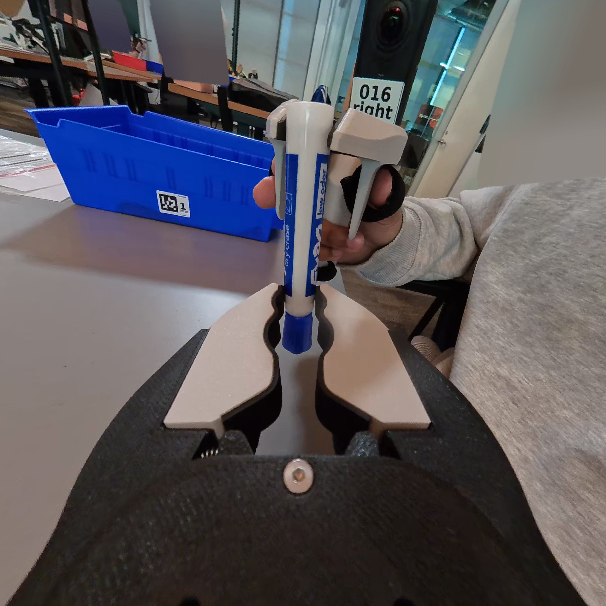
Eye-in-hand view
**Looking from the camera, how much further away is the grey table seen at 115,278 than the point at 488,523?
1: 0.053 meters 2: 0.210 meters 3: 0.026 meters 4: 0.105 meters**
2: 0.210 meters

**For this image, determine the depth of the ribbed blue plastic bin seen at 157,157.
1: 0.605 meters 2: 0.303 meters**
2: 0.303 meters

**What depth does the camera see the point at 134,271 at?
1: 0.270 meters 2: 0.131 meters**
1: 0.270 meters

